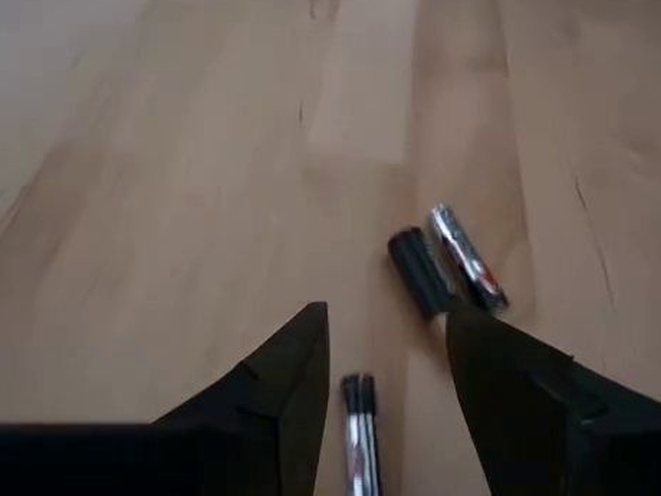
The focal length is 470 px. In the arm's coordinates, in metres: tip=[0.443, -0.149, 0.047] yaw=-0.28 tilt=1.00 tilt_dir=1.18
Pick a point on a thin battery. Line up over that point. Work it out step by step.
Thin battery: at (359, 432)
Spot straight below the gripper: (356, 380)
Offset right in the image ≈ 0.001 m
Offset up in the image ≈ -0.015 m
Image right, in the arm's axes = (cos(yaw), sin(yaw)) = (cos(-0.28), sin(-0.28)) = (0.961, -0.276)
Image up, in the arm's axes = (-sin(yaw), cos(yaw)) = (0.276, 0.961)
Move = offset right * image right + offset up * image up = 0.001 * (0.961, -0.276) + (-0.015) * (0.276, 0.961) = (-0.003, -0.015) m
Target = tip + move = (0.443, -0.149) + (-0.003, -0.015) = (0.440, -0.164) m
Distance to move = sqrt((-0.003)^2 + (-0.015)^2) = 0.015 m
Lined up already (within 0.02 m)? 0.015 < 0.02, so yes
